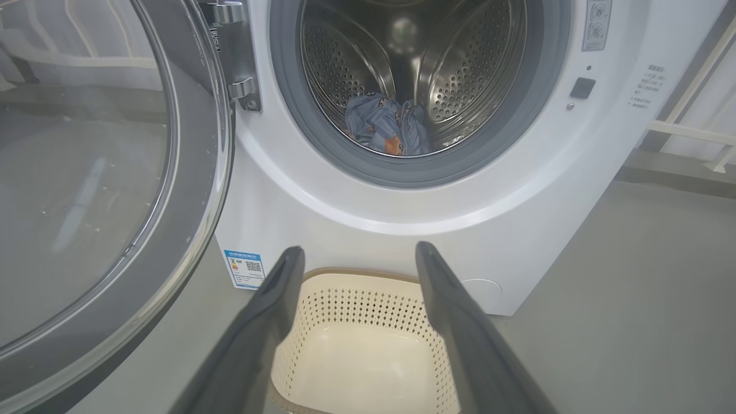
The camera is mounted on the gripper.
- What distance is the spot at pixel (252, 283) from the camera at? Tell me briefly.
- The spot at pixel (252, 283) sits about 20.9 inches away.
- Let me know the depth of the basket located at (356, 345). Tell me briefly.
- Maybe 19.8 inches.
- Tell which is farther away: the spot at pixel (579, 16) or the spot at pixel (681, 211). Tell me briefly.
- It's the spot at pixel (681, 211).
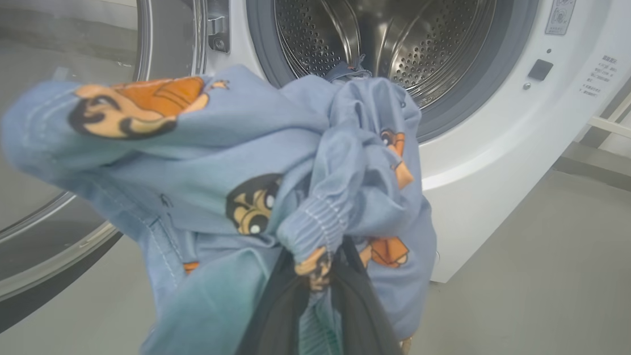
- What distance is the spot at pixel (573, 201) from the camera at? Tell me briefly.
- The spot at pixel (573, 201) sits about 38.3 inches away.
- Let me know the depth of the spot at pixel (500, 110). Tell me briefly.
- Maybe 13.7 inches.
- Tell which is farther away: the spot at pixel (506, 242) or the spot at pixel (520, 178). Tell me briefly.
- It's the spot at pixel (506, 242).
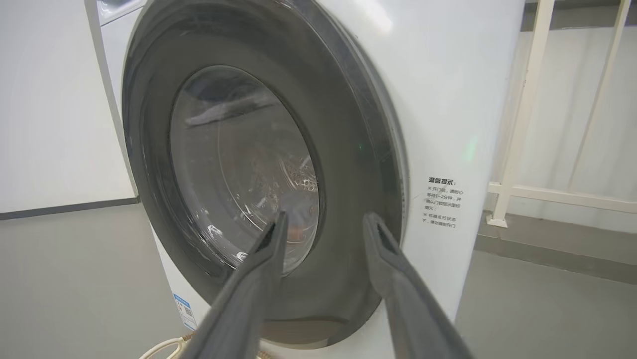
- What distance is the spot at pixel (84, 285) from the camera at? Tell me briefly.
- The spot at pixel (84, 285) sits about 30.0 inches away.
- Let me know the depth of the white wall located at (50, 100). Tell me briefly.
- Maybe 44.0 inches.
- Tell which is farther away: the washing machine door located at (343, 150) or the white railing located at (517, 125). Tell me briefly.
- It's the white railing.
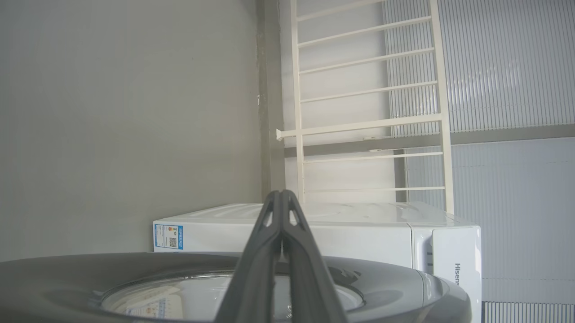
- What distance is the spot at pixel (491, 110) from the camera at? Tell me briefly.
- The spot at pixel (491, 110) sits about 39.8 inches away.
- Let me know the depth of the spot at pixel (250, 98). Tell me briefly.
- Maybe 48.8 inches.
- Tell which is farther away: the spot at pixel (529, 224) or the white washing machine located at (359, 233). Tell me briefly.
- It's the spot at pixel (529, 224).
